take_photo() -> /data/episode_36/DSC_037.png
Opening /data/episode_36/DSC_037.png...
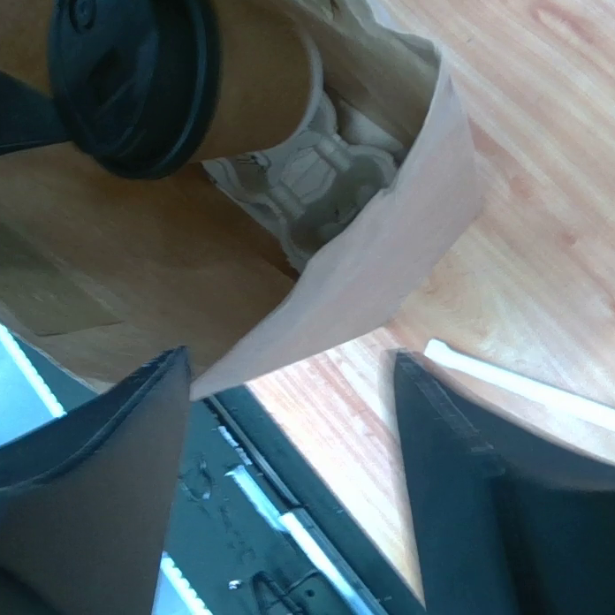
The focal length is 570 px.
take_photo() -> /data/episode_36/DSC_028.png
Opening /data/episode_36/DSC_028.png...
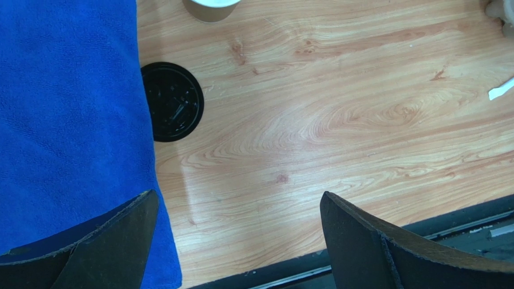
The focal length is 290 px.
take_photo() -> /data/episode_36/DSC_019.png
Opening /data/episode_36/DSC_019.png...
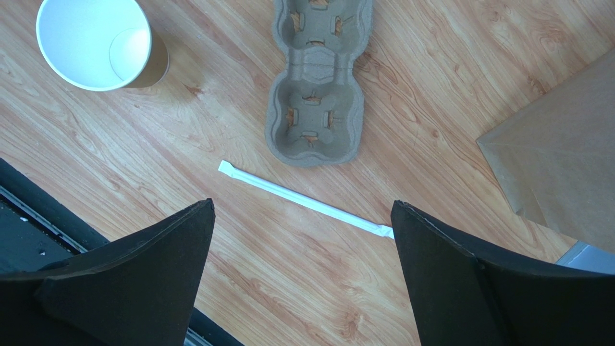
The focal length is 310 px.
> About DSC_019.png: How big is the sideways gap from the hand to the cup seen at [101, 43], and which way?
To be in line with the cup seen at [101, 43], the fingertips should slide 19.1cm left.
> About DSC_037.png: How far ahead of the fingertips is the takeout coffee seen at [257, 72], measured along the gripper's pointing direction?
Measured along the approach axis, the fingertips are short of the takeout coffee seen at [257, 72] by 13.1cm.
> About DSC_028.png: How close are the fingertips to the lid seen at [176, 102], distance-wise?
The distance from the fingertips to the lid seen at [176, 102] is 22.8cm.
